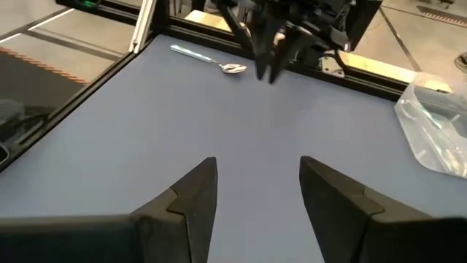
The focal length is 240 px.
the silver spoon at (230, 69) lateral side vs the fingertips = left
jaw tips to the silver spoon at (230, 69) forward along the approach axis = 433 millimeters
